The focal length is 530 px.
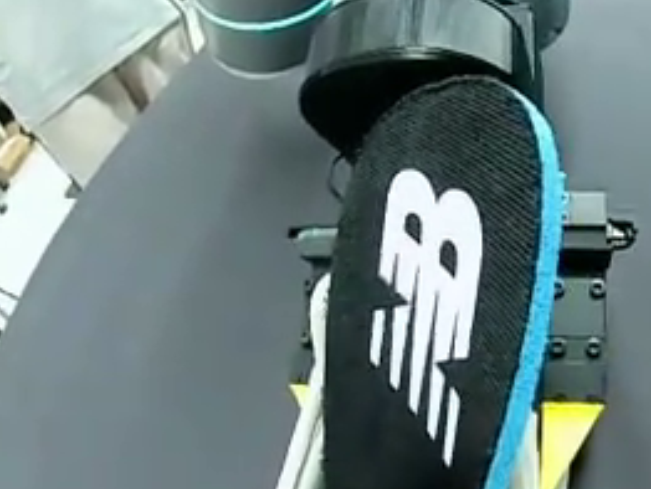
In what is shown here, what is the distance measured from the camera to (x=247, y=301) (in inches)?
12.37

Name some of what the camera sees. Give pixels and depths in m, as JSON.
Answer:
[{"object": "insole", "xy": [438, 336], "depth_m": 0.098}]

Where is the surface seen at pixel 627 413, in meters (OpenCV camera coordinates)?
(0.126, 0.069, 0.184)

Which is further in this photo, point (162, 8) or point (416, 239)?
point (162, 8)

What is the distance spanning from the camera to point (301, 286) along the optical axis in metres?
0.305

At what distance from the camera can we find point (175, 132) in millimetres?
522

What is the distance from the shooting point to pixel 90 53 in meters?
0.804

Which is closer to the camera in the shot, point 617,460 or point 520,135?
point 520,135

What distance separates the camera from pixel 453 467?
8.9 cm

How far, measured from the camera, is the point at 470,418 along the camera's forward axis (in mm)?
89

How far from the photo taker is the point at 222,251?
356mm

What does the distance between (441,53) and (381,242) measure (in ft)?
0.174

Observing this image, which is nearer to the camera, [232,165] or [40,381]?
[40,381]

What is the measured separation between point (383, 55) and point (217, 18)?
21.0 cm

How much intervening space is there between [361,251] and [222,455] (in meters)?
0.177

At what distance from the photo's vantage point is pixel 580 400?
0.144 meters

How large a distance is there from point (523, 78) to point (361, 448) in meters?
0.107

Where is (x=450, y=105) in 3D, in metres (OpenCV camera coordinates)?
(0.026, -0.031, 0.109)
